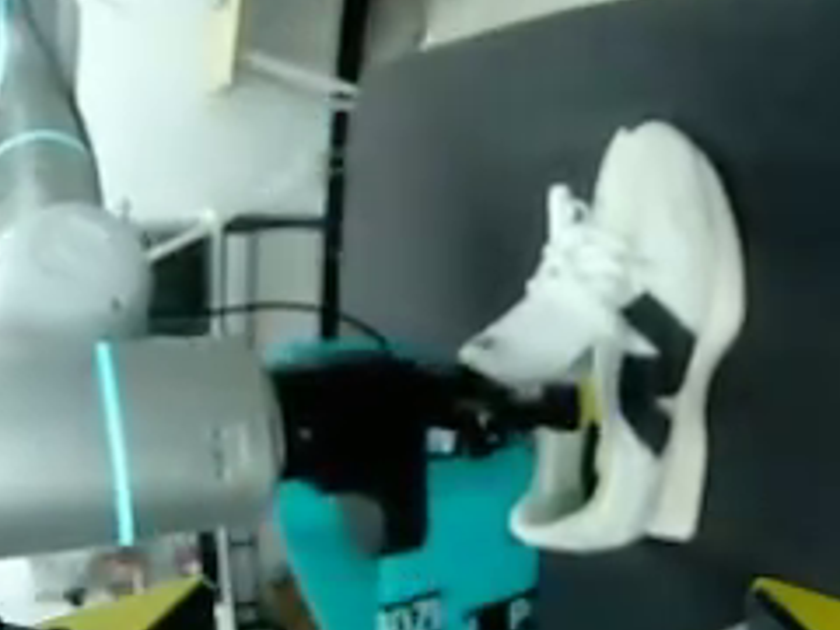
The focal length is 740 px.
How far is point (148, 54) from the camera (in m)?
2.837
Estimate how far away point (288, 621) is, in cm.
352.3
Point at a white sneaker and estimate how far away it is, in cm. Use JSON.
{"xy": [635, 302], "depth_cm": 44.5}
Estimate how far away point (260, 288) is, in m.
3.341
